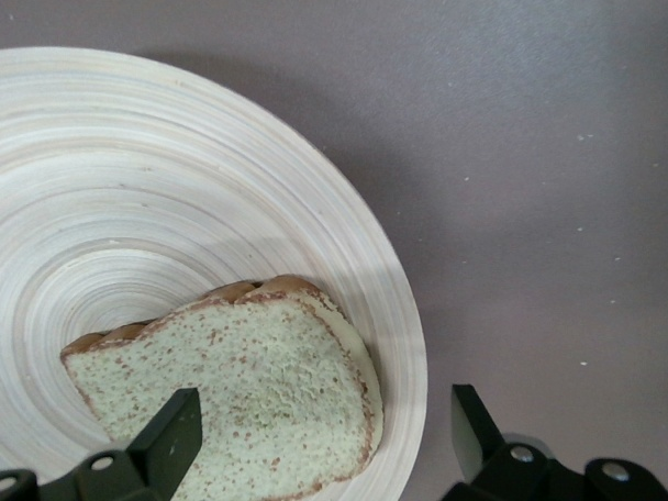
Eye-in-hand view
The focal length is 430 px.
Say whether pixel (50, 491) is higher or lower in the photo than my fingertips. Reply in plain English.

Pixel (50, 491) is lower in the photo.

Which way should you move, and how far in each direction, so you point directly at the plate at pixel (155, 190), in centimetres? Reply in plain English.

Translate 7.8 centimeters left and 7.8 centimeters up.

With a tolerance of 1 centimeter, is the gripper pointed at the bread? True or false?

False

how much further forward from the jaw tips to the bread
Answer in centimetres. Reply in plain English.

2.7 centimeters ahead.

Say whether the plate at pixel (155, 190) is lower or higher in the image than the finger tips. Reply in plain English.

In the image, the plate at pixel (155, 190) appears higher than the finger tips.

